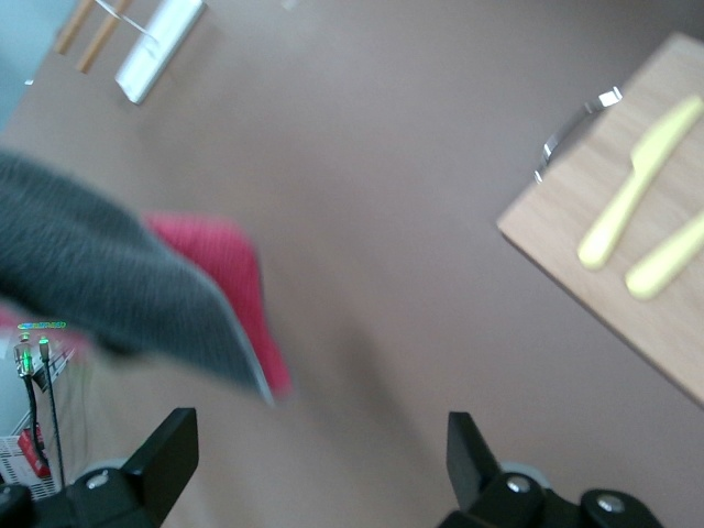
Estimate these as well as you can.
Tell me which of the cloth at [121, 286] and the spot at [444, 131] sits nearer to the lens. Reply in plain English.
The cloth at [121, 286] is closer to the camera.
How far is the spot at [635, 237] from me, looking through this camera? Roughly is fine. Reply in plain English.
It's 39 cm away.
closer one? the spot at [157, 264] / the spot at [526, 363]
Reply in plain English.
I'd say the spot at [157, 264].
